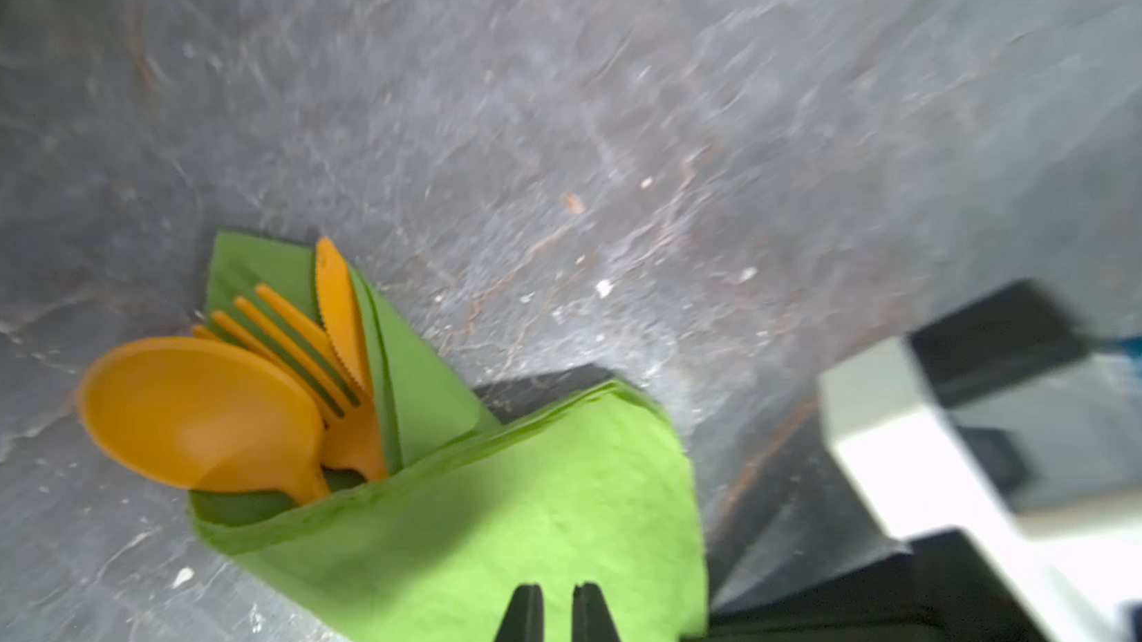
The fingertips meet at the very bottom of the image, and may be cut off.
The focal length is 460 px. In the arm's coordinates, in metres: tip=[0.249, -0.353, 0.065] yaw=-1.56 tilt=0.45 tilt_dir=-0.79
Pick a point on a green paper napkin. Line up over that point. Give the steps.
Green paper napkin: pixel (554, 499)
Spot straight below the gripper: (503, 518)
Error right in the picture ≈ 0.016 m
Error up in the picture ≈ 0.002 m
Picture right, in the arm's axes = (cos(yaw), sin(yaw)) = (cos(-1.56), sin(-1.56)) = (0.011, -1.000)
Picture up, in the arm's axes = (-sin(yaw), cos(yaw)) = (1.000, 0.011)
Move = error right × picture right + error up × picture up = 0.016 × (0.011, -1.000) + 0.002 × (1.000, 0.011) = (0.002, -0.016) m
Target = tip + move = (0.249, -0.353) + (0.002, -0.016) = (0.251, -0.369) m
Distance to move = √(0.002² + (-0.016)²) = 0.016 m
Lined up before moving (within 0.02 m)? 0.016 < 0.02, so yes
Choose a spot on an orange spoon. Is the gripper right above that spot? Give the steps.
Orange spoon: pixel (189, 410)
Spot straight below the gripper: (503, 518)
Error right in the picture ≈ -0.070 m
Error up in the picture ≈ 0.037 m
Picture right, in the arm's axes = (cos(yaw), sin(yaw)) = (cos(-1.56), sin(-1.56)) = (0.011, -1.000)
Picture up, in the arm's axes = (-sin(yaw), cos(yaw)) = (1.000, 0.011)
Move = error right × picture right + error up × picture up = -0.070 × (0.011, -1.000) + 0.037 × (1.000, 0.011) = (0.036, 0.070) m
Target = tip + move = (0.249, -0.353) + (0.036, 0.070) = (0.285, -0.283) m
Distance to move = √(0.036² + 0.070²) = 0.079 m
Lined up (within 0.02 m)? 0.079 ≥ 0.02, so no
